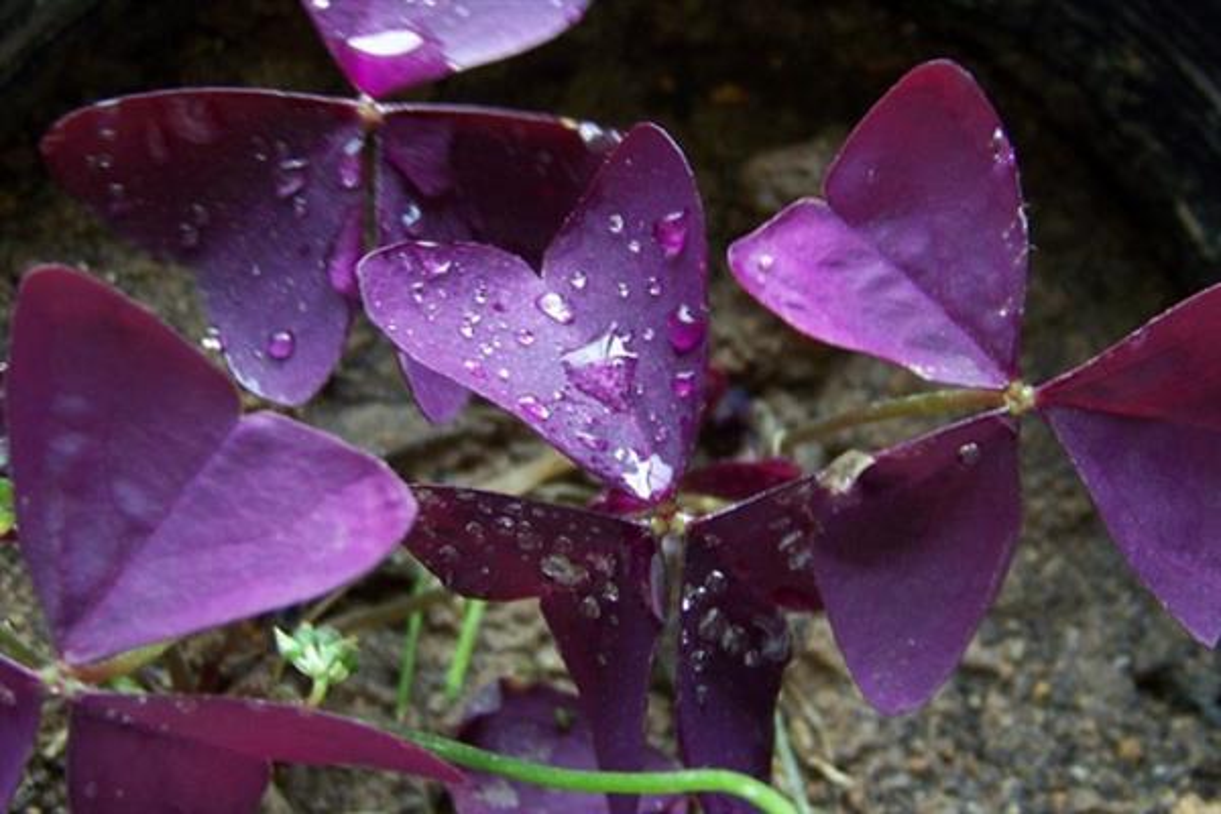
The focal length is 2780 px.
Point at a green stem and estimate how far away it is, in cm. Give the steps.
Location: (896, 412)
Endpoints: (784, 438), (1002, 391)
Apparent size = √((1002 − 784)² + (438 − 391)²) = 223 px
True size ≈ 2.4 cm
Distance = focal length × true size / apparent size = 2780 × 2.4 / 223 = 29.9 cm
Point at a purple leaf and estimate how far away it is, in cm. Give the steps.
Location: (574, 320)
Endpoints: (367, 308), (705, 324)
Apparent size = √((705 − 367)² + (324 − 308)²) = 338 px
True size ≈ 3.3 cm
Distance = focal length × true size / apparent size = 2780 × 3.3 / 338 = 27.1 cm
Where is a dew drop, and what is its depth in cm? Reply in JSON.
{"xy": [603, 369], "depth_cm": 26.8}
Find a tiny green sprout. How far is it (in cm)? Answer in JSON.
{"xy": [318, 656], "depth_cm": 28.0}
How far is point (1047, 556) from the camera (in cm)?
35.9
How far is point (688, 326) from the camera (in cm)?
26.9
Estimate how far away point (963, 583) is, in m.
0.27
